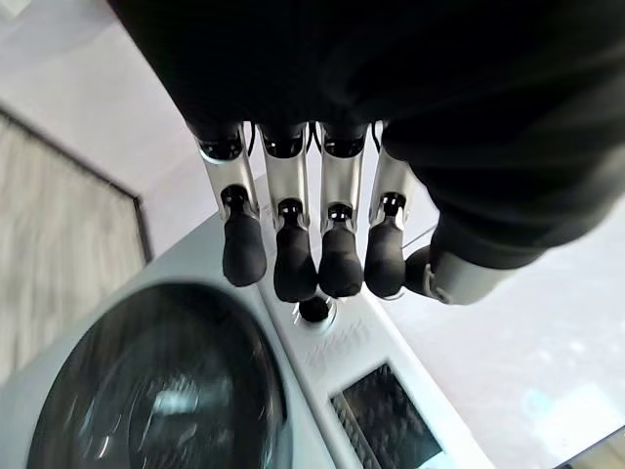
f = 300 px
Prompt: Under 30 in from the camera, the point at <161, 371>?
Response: yes

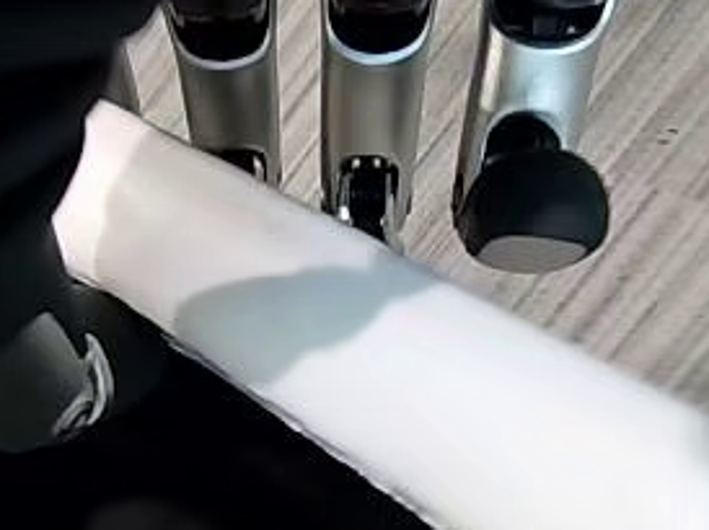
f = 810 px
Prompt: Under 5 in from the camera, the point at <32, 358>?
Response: yes

